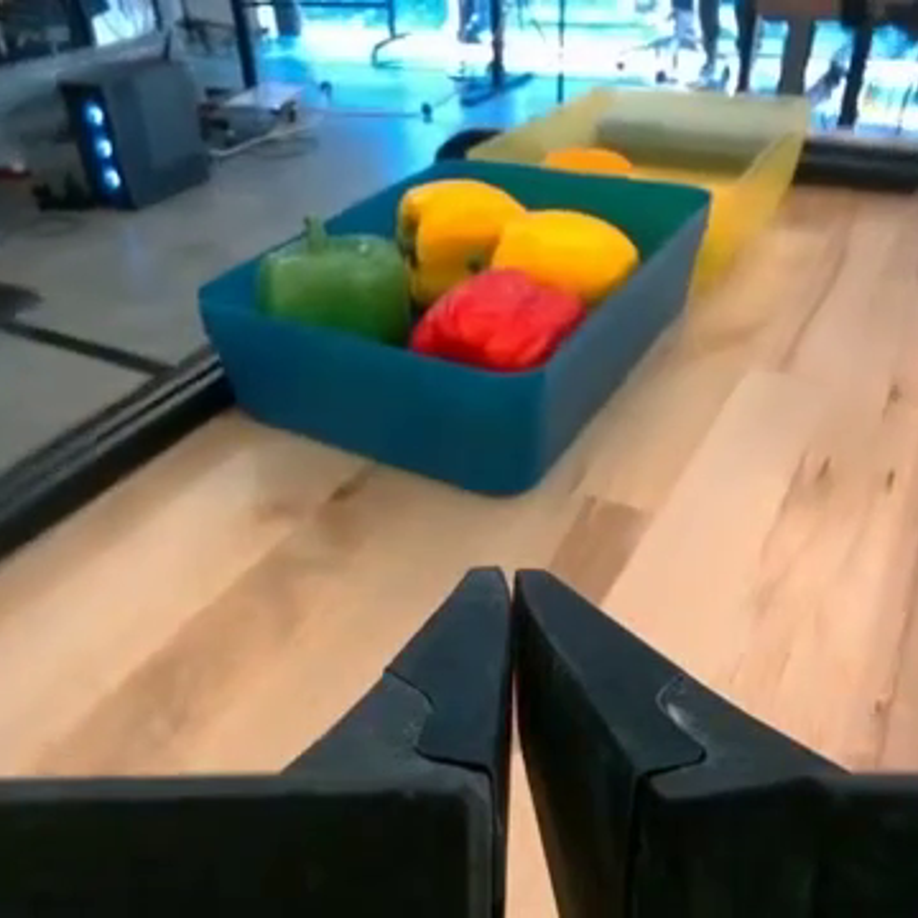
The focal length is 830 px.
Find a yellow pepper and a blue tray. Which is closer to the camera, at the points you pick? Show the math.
Yellow pepper: pixel (562, 246), depth ≈ 41.5 cm
Blue tray: pixel (478, 429), depth ≈ 34.2 cm
Compare the depths: 34.2 < 41.5
Answer: blue tray
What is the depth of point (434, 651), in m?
0.080
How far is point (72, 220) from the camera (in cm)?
328.6
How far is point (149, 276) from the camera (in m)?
2.803
